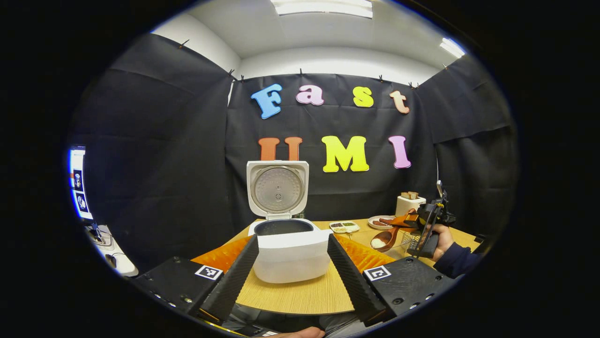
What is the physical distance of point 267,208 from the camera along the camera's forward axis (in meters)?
0.542

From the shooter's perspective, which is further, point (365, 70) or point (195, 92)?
point (365, 70)

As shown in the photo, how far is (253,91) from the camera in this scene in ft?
3.544

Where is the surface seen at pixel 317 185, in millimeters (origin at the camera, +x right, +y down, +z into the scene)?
(124, 111, 1001)

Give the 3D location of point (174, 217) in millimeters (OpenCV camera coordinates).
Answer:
(-713, 306, 599)

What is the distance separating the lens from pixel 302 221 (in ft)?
1.688

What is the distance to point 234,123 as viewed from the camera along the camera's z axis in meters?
1.050

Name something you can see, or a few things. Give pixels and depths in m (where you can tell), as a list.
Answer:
- small divided dish (344, 227): 0.703 m
- orange mat (225, 253): 0.092 m
- white rice cooker (290, 256): 0.279 m
- wooden spoon (386, 237)

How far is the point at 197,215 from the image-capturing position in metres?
0.756

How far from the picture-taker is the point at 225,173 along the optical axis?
1.032m

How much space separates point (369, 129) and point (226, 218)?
4.258 feet

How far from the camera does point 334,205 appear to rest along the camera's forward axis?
97.3 cm

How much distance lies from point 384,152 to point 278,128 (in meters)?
0.797

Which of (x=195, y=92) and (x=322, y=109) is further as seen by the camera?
(x=322, y=109)

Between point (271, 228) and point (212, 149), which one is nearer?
point (271, 228)

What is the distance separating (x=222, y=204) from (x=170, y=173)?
474 millimetres

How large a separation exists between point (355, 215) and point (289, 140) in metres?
0.758

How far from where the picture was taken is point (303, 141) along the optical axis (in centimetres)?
104.0
